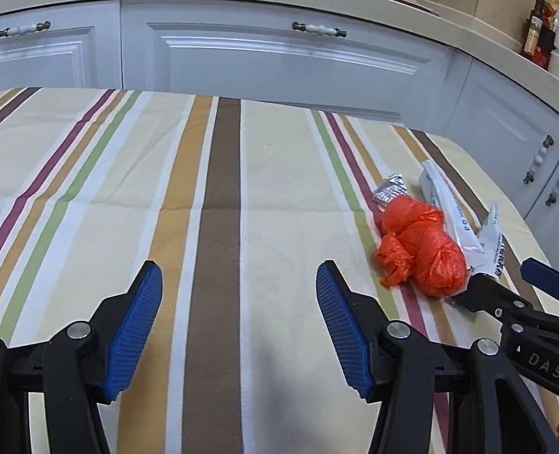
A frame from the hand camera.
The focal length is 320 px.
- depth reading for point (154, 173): 10.4 in
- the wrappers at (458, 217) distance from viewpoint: 9.8 in
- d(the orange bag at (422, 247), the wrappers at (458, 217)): 2.8 in
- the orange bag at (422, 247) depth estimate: 8.3 in
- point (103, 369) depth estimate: 2.6 in
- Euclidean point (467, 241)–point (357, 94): 22.3 in
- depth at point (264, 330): 7.3 in
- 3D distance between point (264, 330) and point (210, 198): 4.8 in
